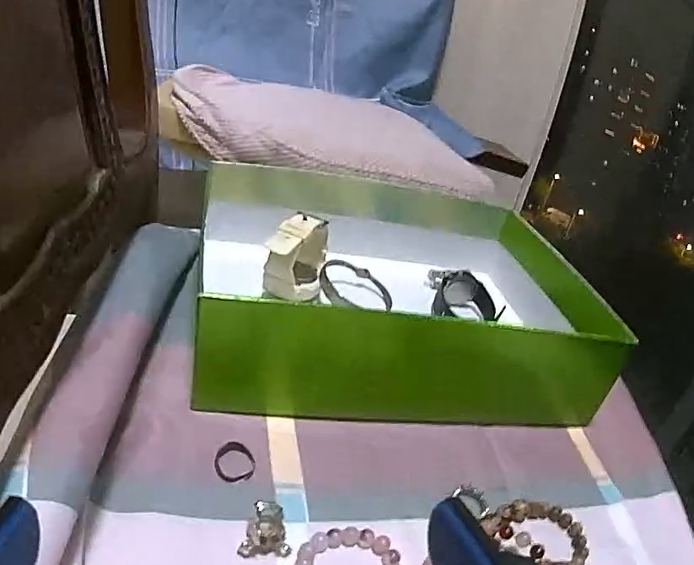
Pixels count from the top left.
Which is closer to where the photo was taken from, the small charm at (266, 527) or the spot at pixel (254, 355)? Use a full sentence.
For the small charm at (266, 527) versus the spot at pixel (254, 355), closer to the camera is the small charm at (266, 527).
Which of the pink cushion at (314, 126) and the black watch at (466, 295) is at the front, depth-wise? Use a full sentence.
In this photo, of the pink cushion at (314, 126) and the black watch at (466, 295), the one closer to the camera is the black watch.
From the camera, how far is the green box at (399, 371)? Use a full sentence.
The camera is separated from the green box at (399, 371) by 10.6 inches.
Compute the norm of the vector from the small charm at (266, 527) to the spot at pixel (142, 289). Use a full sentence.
A string stretched from the small charm at (266, 527) to the spot at pixel (142, 289) would measure 6.1 inches.
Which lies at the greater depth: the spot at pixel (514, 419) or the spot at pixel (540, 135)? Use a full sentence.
Of the pair the spot at pixel (514, 419) and the spot at pixel (540, 135), the one farther out is the spot at pixel (540, 135).
